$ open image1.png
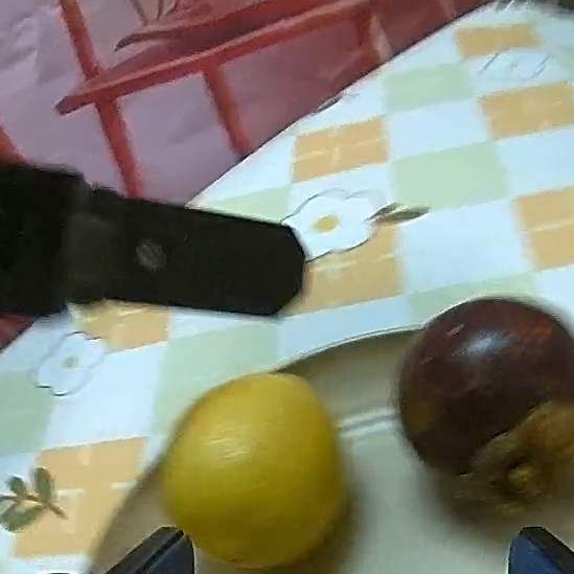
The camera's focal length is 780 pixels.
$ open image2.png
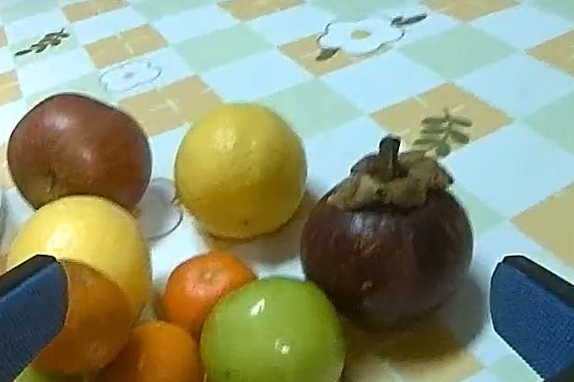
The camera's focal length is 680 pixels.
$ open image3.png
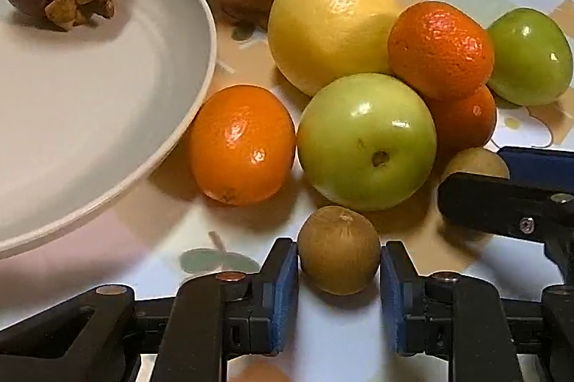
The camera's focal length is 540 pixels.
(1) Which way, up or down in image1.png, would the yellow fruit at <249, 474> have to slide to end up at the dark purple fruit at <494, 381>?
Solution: Up
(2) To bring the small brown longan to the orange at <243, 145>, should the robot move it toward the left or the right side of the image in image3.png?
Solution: Left
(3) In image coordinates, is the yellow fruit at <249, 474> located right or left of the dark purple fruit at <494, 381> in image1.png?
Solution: Left
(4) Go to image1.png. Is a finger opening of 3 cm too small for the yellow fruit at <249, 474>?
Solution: Yes
